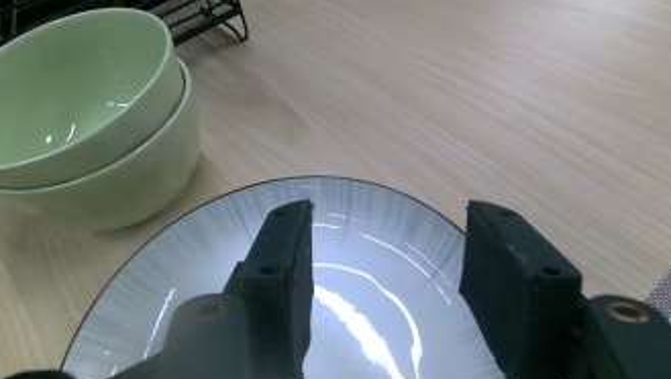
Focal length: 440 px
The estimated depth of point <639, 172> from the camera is 10 in.
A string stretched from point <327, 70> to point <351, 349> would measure 9 in.
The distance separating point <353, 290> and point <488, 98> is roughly 7 in.
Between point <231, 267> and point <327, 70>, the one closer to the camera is point <231, 267>.
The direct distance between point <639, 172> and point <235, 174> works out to 9 in.
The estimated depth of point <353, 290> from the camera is 8 in.
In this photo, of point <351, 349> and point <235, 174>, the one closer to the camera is point <351, 349>.
